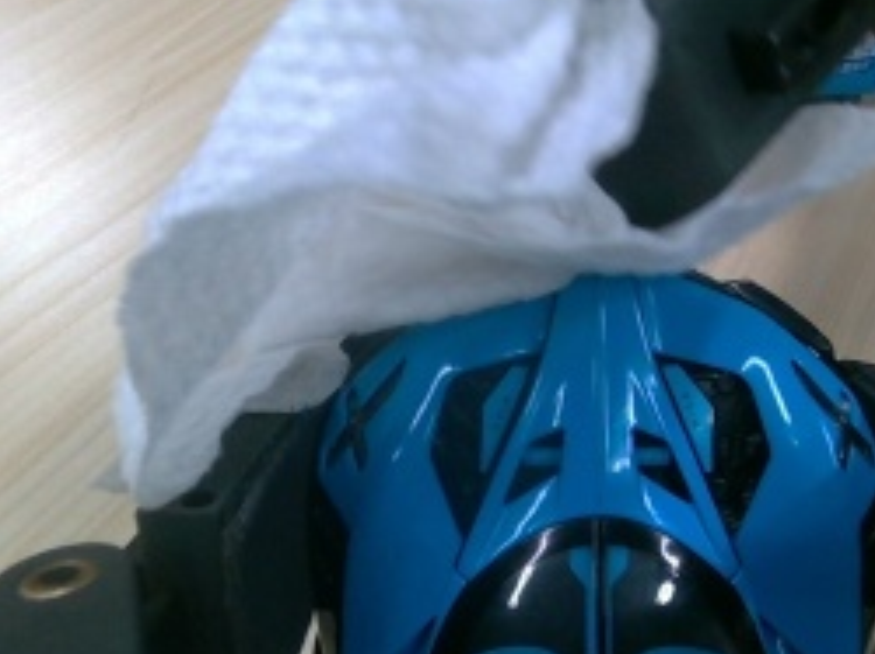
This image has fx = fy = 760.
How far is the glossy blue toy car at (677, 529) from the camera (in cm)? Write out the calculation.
Real size ≈ 5.7 cm
Endpoints: (320, 529), (873, 529)
Size in pixels = 873 − 320 = 553 px
Depth = focal length × real size / size in pixels = 760 × 5.7 / 553 = 7.8 cm
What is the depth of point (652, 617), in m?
0.071
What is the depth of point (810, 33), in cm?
8.2
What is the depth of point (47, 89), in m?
0.276
